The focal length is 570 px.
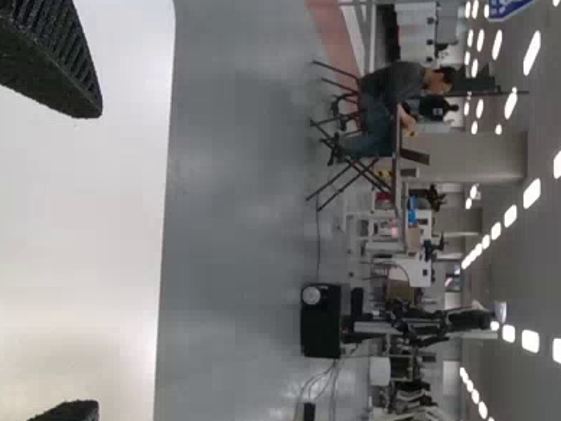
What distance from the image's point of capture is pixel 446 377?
8.817m

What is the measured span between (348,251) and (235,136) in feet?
12.592

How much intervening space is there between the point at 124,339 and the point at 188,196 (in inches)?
79.92

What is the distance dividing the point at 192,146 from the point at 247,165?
763mm

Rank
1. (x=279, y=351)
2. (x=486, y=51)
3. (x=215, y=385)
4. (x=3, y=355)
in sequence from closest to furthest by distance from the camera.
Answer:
1. (x=3, y=355)
2. (x=215, y=385)
3. (x=279, y=351)
4. (x=486, y=51)

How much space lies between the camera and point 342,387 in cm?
652.2

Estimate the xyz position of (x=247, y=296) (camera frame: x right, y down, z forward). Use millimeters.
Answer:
(-188, 501, 3284)

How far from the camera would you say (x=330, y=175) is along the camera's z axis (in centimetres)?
588.0

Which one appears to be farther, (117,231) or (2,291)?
(117,231)

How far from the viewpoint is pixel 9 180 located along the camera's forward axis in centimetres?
42.4

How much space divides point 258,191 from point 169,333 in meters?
1.423

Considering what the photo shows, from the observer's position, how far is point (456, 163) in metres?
7.892

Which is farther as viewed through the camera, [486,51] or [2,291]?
[486,51]

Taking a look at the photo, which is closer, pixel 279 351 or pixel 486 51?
pixel 279 351

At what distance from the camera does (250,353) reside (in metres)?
3.307

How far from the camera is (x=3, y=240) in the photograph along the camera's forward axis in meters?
0.416

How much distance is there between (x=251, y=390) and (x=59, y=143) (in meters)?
3.051

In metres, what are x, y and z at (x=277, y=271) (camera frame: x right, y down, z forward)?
(-0.015, 0.426, 3.898)

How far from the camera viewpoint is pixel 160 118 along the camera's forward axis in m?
0.651

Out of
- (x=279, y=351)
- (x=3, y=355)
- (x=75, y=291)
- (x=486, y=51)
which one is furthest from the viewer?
(x=486, y=51)

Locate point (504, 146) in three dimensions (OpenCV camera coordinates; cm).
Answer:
(315.0, -90.4, 784.4)

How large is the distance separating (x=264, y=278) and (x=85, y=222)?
3.158 m

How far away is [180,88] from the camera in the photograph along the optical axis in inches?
99.47
